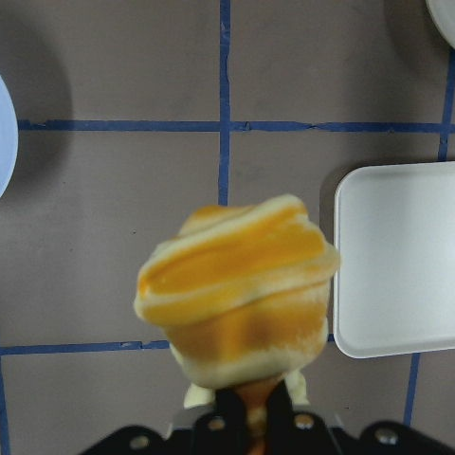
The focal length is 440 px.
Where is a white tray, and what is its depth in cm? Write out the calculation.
Location: (426, 231)
Endpoints: (424, 164), (424, 350)
Size in pixels = 350 - 164 = 186 px
True size ≈ 22.2 cm
Depth = focal length × true size / size in pixels = 440 × 22.2 / 186 = 52.5 cm
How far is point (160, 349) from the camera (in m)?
0.491
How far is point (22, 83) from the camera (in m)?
0.413
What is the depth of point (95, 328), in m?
0.477
